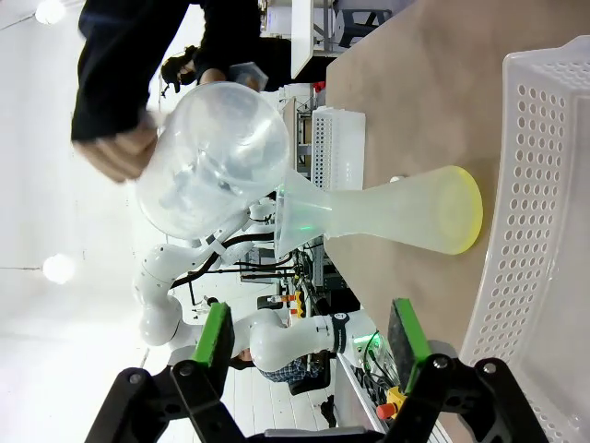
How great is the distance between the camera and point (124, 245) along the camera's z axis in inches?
165.71

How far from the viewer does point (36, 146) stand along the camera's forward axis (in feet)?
11.494

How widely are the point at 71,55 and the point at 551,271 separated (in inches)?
202.03

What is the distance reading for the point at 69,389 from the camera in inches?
106.14

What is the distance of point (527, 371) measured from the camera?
0.248 metres

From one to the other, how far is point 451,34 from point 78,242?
4.926 metres

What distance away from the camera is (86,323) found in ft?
12.085

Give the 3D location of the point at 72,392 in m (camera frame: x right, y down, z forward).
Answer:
(-2.423, 1.784, 2.679)

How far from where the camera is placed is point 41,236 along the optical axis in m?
3.773

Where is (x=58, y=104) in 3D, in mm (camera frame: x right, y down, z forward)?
(-3254, -1661, 3487)

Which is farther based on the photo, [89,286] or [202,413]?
[89,286]

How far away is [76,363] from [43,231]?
1.975 m

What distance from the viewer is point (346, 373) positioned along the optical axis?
1.138 meters

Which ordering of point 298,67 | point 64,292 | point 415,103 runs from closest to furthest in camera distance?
point 415,103
point 298,67
point 64,292

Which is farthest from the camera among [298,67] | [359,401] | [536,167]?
[298,67]

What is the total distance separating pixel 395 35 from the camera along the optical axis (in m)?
0.488

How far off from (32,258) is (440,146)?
5.351 meters

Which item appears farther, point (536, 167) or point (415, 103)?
point (415, 103)

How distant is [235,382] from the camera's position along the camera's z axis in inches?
122.98

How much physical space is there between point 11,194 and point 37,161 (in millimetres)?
652

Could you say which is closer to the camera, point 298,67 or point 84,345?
point 298,67

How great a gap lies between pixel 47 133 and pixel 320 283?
4.192m

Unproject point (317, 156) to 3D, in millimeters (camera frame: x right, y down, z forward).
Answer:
(53, -185, 863)
